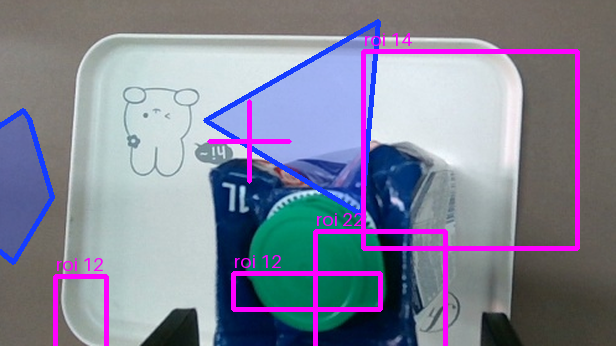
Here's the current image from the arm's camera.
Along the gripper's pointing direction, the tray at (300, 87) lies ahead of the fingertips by 0.172 metres.
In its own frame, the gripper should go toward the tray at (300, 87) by 0.039 metres to the left and 0.082 metres up.
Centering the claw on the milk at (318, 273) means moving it 0.003 metres to the left and 0.036 metres up.
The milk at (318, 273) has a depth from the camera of 0.113 metres.
